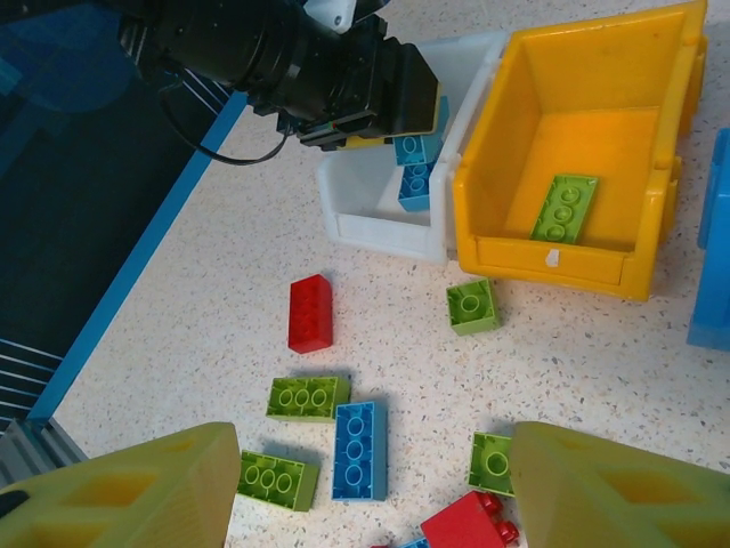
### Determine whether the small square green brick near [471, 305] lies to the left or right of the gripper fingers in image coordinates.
right

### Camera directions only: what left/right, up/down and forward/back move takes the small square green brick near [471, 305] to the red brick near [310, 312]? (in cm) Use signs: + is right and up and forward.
(-12.3, -1.0, 6.4)

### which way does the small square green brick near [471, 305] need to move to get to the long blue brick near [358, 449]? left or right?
left

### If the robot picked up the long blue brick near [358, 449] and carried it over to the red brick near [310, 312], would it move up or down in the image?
up

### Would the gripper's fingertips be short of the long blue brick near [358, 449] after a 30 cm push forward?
nope

